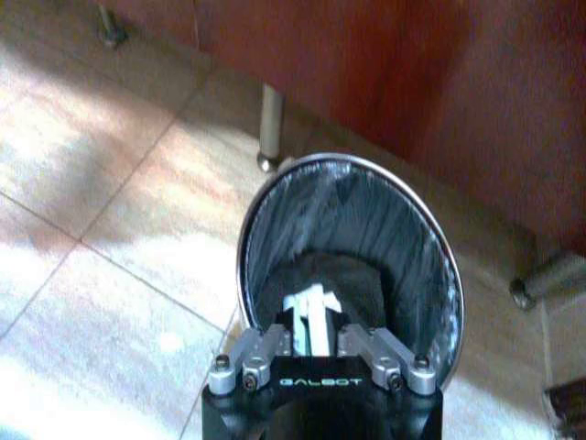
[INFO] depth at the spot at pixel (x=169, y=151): 0.655 m
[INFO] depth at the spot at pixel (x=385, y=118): 0.455 m
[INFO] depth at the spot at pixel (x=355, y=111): 0.469 m
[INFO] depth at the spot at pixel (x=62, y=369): 0.450 m
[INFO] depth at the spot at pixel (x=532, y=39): 0.332 m
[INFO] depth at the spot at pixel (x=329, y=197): 0.389 m
